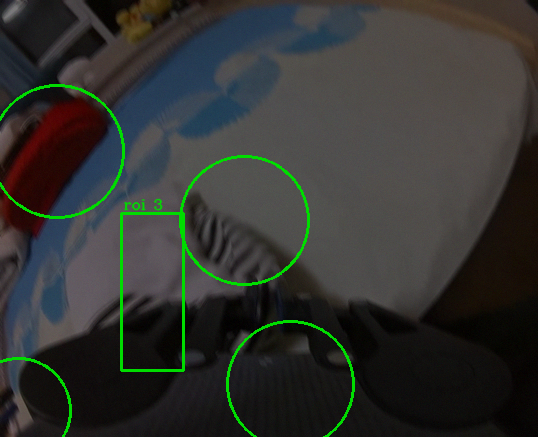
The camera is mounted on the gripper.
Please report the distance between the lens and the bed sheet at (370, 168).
26.0 centimeters
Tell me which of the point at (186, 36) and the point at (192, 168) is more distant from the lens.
the point at (186, 36)
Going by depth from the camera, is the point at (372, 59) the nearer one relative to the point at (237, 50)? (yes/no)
yes
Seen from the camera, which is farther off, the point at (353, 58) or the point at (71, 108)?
the point at (71, 108)
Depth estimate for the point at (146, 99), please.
71.6 centimeters
